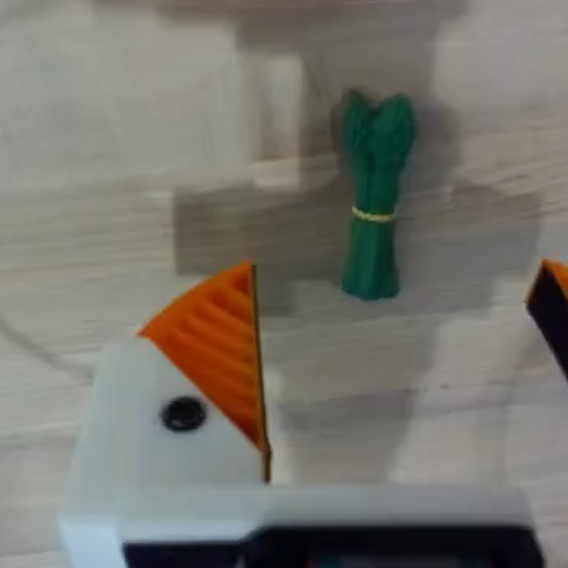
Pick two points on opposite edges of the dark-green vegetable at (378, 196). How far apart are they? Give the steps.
True size ≈ 9.5 cm
Endpoints: (378, 101), (378, 298)
Apparent size = 298 - 101 = 197 px
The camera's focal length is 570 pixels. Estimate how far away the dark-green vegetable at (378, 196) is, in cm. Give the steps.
Distance from the camera = focal length * true size / apparent size = 570 * 9.5 / 197 = 27.5 cm
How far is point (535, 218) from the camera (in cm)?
29.5
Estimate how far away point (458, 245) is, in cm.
29.8
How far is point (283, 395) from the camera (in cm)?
31.7
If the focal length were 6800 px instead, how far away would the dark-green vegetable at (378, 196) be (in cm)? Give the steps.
Distance from the camera = focal length * true size / apparent size = 6800 * 9.5 / 197 = 327.9 cm
